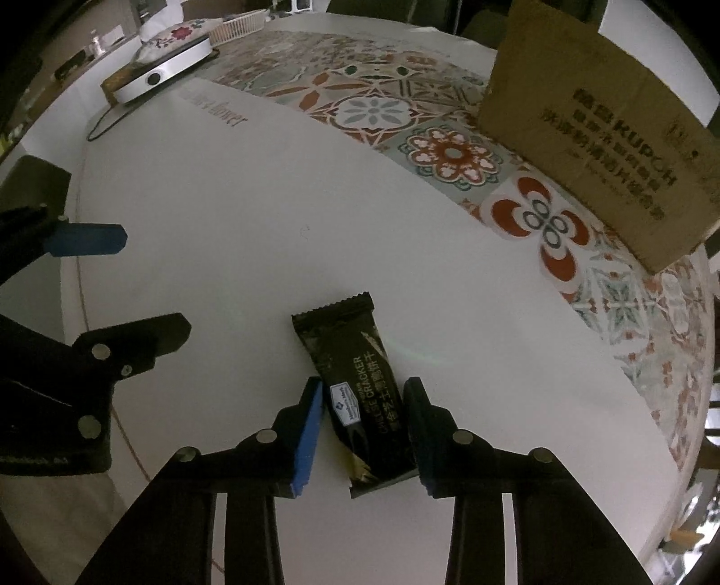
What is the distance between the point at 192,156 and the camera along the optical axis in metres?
0.191

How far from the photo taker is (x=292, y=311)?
13.8cm

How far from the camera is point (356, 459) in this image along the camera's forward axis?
9.9 cm

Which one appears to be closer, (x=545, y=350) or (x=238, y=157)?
(x=545, y=350)

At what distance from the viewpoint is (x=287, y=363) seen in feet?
0.422

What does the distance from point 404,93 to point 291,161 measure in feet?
0.526

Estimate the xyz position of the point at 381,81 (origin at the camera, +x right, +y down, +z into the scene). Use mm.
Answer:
(20, -264, 240)

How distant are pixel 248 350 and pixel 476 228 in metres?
0.150

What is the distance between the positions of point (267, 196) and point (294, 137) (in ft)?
0.238

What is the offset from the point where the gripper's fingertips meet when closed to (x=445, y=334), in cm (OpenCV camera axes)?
(3.9, -2.4, 0.5)

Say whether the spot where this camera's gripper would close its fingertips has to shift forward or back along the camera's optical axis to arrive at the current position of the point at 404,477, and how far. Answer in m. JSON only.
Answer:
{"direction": "back", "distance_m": 0.028}

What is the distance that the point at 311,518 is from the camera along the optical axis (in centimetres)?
10.2

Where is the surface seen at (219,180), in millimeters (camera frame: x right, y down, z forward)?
(-111, -99, 175)

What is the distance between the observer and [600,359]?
12.8cm

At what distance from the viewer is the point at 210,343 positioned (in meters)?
0.131

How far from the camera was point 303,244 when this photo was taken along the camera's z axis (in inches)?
6.01

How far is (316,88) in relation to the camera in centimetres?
23.1

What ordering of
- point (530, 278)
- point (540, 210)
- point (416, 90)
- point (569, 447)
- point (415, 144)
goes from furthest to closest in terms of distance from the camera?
point (416, 90) → point (415, 144) → point (540, 210) → point (530, 278) → point (569, 447)

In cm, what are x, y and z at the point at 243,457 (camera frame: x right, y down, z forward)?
(-3.4, 4.1, 6.4)

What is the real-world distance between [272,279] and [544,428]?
169mm

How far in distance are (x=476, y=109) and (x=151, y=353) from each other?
13.16 inches

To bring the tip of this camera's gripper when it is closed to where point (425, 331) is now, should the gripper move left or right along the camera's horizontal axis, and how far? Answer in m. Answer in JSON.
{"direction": "right", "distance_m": 0.029}

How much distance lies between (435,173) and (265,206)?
120 millimetres

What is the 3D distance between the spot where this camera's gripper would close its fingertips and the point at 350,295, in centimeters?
4.6

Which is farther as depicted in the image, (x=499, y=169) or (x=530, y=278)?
(x=499, y=169)

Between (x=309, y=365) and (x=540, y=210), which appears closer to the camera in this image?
(x=309, y=365)

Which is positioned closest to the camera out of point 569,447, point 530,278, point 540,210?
point 569,447
